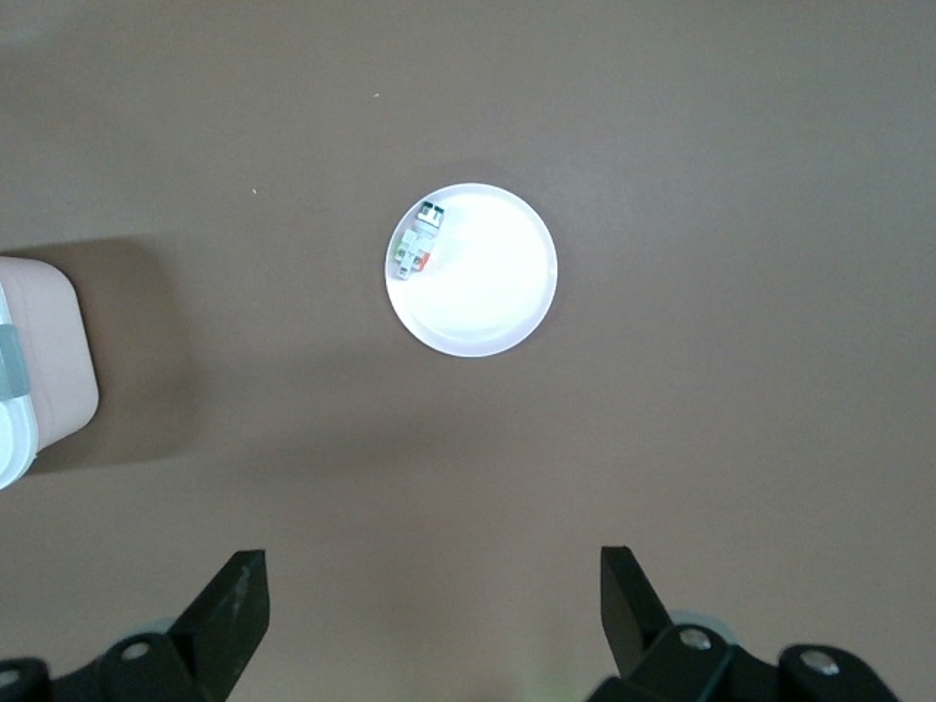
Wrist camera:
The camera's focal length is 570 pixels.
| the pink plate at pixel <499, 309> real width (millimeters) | 184 |
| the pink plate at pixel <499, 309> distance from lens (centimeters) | 62 |
